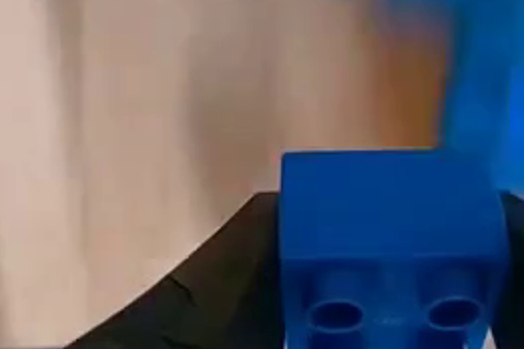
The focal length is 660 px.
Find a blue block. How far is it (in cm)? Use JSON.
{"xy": [390, 215], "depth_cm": 8.9}
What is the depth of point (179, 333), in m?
0.062
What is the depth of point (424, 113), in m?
0.255
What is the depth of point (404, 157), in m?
0.099
